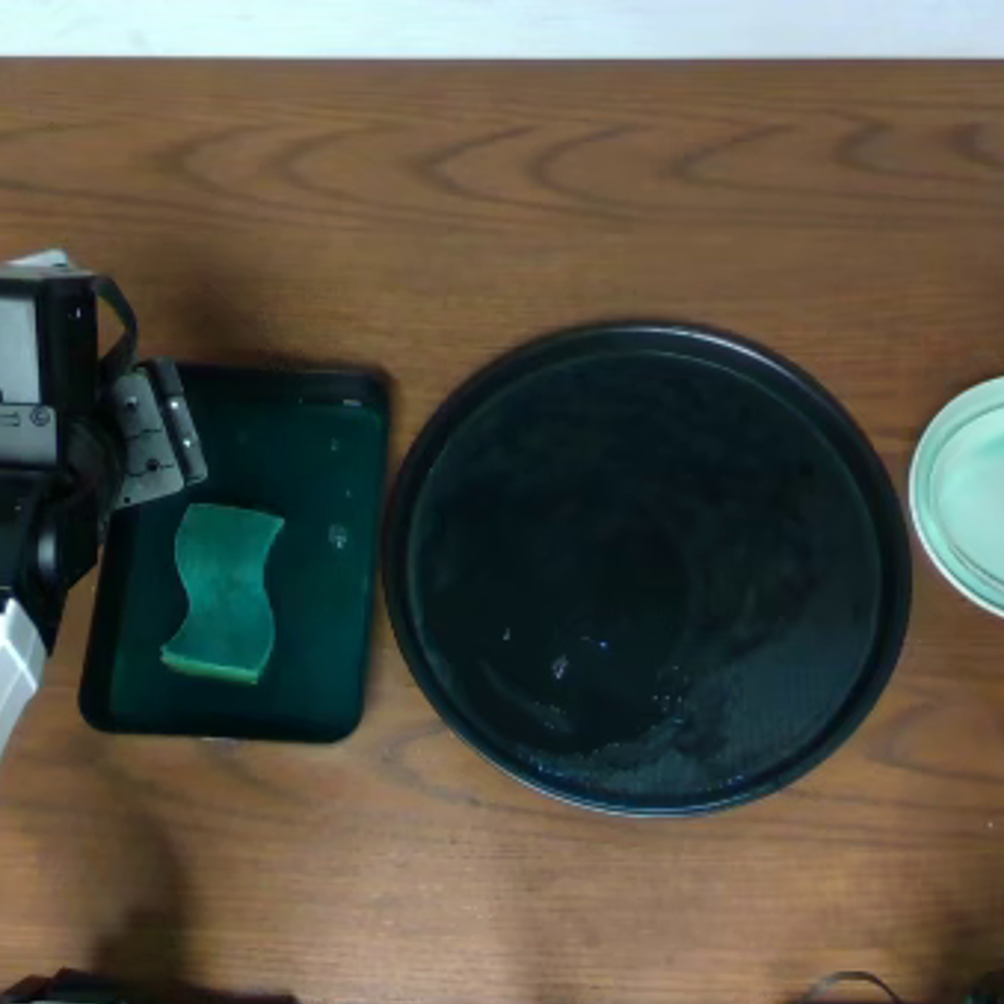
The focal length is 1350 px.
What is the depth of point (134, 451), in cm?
67.8
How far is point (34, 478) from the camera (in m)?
0.514
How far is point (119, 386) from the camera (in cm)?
66.9
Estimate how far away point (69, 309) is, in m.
0.560
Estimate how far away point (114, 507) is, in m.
0.685
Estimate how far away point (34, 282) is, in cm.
53.5
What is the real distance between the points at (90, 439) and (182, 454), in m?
0.083
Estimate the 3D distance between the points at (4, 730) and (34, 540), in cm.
7.1
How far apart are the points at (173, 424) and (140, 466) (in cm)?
3.0
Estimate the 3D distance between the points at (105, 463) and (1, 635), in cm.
15.9
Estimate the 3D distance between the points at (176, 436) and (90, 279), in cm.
14.0
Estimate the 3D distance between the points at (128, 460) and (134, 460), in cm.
0.3
